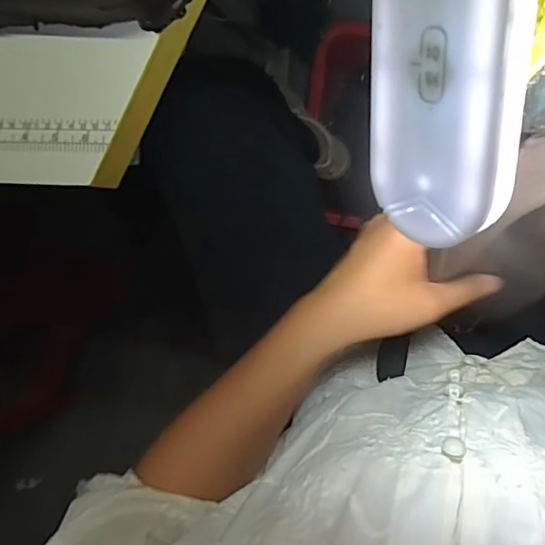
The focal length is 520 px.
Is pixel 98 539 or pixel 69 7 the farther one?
pixel 69 7

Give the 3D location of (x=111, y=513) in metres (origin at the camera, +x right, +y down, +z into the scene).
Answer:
(-0.091, 0.144, 0.359)

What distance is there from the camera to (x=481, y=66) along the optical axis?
0.087 meters

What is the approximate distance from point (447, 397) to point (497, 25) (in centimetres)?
27.5

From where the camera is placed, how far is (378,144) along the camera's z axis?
113 mm

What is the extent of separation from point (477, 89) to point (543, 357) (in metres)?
0.407

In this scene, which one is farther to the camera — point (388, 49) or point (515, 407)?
point (515, 407)

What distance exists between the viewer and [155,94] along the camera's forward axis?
0.430 m

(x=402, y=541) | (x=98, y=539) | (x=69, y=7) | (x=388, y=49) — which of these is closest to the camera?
(x=388, y=49)

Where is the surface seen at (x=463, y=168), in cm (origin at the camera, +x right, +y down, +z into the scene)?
(4.0, -2.1, 9.9)

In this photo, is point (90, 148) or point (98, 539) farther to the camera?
point (90, 148)

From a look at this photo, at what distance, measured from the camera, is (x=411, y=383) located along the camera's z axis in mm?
363

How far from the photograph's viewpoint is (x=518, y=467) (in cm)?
24.9

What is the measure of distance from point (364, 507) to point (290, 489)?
4.1 centimetres

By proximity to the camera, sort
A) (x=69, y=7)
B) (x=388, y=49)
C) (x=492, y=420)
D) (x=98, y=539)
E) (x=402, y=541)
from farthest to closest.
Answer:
(x=69, y=7), (x=98, y=539), (x=492, y=420), (x=402, y=541), (x=388, y=49)

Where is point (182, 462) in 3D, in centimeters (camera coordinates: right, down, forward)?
(-5.4, 12.4, 38.1)

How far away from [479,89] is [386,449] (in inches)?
8.86

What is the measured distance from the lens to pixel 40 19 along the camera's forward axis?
1.353 ft

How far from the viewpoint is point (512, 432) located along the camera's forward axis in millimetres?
273

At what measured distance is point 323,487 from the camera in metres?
0.263

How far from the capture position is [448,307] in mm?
324

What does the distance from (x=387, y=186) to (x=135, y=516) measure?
0.312 metres

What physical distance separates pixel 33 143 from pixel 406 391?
34.2cm
